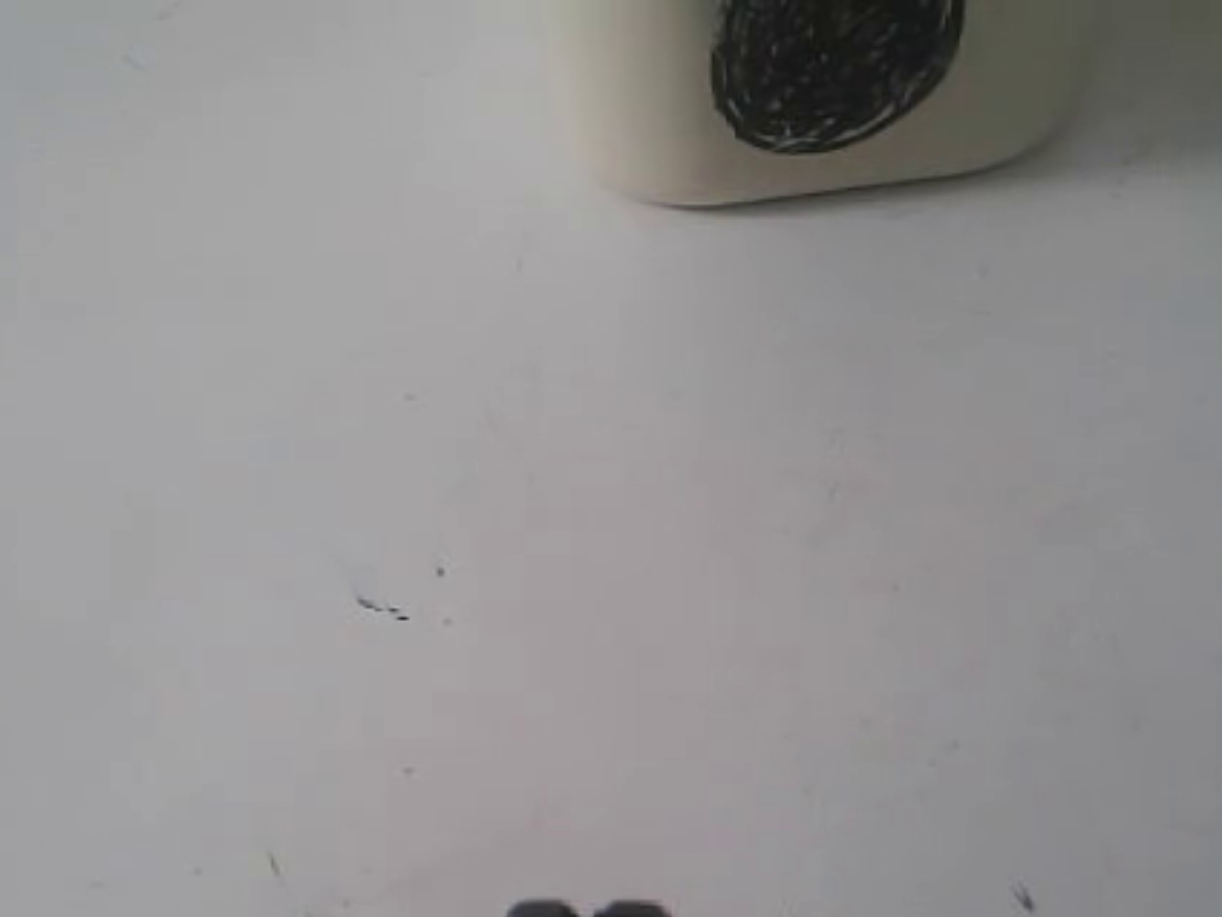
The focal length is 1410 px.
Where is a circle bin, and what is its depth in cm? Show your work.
Location: (814, 102)
Opposite edges: (572, 102), (1067, 102)
Size in pixels = 1067 − 572 = 495 px
Real size ≈ 12.4 cm
Distance from the camera = focal length × real size ÷ size in pixels = 1410 × 12.4 ÷ 495 = 35.3 cm
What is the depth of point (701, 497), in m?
0.33
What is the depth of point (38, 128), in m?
0.44
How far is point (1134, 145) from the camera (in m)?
0.40
